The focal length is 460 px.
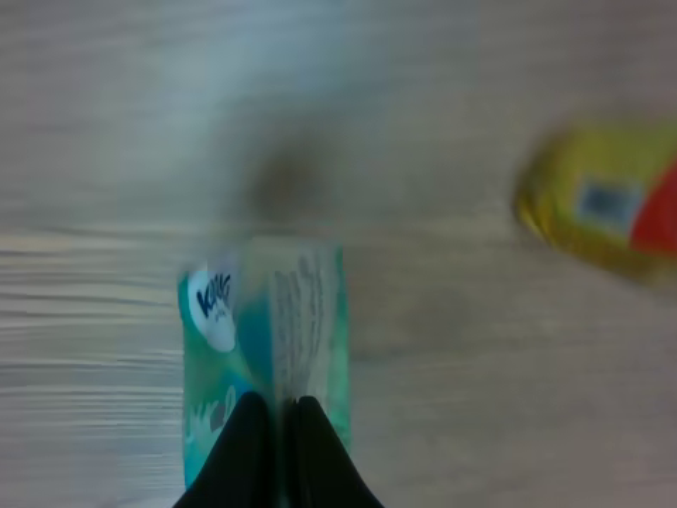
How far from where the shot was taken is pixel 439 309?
249 mm

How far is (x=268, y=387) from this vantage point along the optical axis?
8.9 centimetres

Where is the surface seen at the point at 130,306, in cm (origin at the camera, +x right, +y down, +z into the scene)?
(-10.7, 2.7, 22.5)

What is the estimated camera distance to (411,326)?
250 millimetres

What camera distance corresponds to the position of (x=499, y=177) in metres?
0.234

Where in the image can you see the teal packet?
[264,332]

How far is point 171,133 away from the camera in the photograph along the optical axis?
20.6cm

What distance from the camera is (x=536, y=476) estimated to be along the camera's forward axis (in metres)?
0.288

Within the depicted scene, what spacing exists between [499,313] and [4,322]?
0.260 metres

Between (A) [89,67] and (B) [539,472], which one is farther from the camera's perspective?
(B) [539,472]

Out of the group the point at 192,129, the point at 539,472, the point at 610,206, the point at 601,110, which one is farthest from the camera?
the point at 539,472

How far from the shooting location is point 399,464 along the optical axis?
273 mm

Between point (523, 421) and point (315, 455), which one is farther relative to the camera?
point (523, 421)

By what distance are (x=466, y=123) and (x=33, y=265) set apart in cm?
22.3

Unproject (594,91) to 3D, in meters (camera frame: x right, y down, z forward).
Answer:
(0.121, -0.078, 0.229)

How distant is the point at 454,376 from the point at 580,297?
0.259 ft

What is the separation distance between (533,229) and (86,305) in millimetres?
229

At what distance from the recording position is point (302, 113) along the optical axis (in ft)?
0.697
